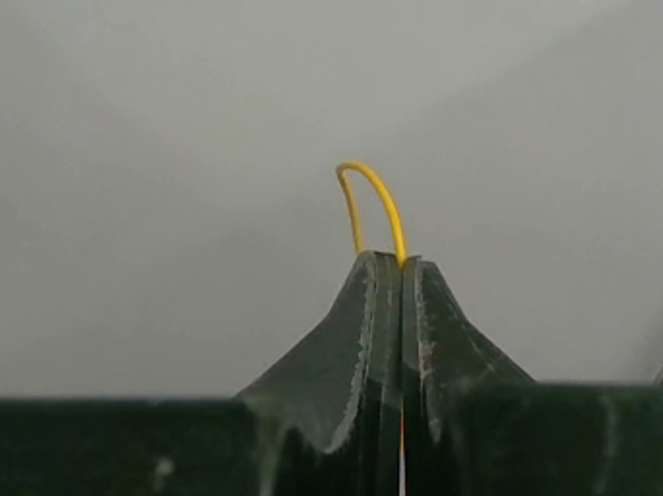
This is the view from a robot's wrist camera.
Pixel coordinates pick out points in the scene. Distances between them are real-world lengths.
[request] What's the straight distance from the spot at (260, 309) over to the spot at (119, 332)?
[reply] Around 11.7 centimetres.
[request] Range to the spot at (119, 332)?
[reply] 66.1 centimetres or so.
[request] How much farther than the spot at (20, 465) is the spot at (328, 371) from the camera?
[reply] That's about 5.6 centimetres.
[request] Compute the norm of the vector from the spot at (20, 465) to the spot at (328, 371).
[reply] Just about 5.7 centimetres.
